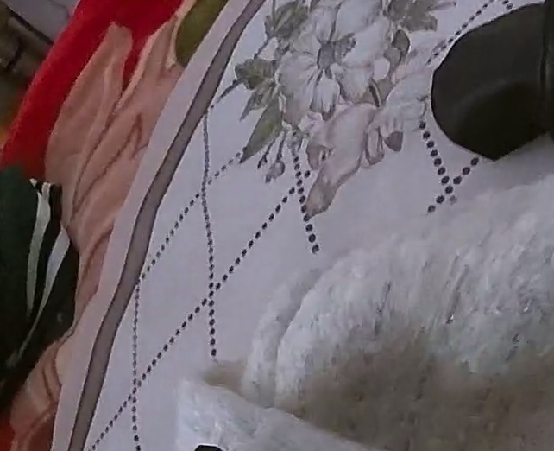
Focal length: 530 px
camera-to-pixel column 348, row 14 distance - 27 cm
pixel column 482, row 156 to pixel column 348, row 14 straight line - 13 cm
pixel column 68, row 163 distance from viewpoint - 41 cm
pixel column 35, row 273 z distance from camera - 33 cm
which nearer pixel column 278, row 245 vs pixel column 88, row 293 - Pixel column 278, row 245
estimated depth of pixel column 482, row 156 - 17 cm
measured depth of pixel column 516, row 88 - 14 cm
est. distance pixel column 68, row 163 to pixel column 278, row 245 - 27 cm
